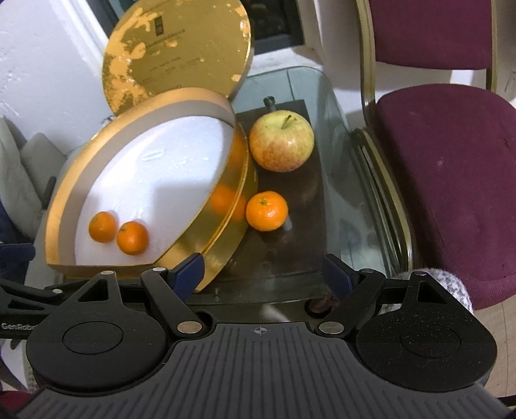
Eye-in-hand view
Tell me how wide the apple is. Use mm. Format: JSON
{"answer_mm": 77}
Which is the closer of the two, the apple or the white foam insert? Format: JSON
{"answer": "apple"}
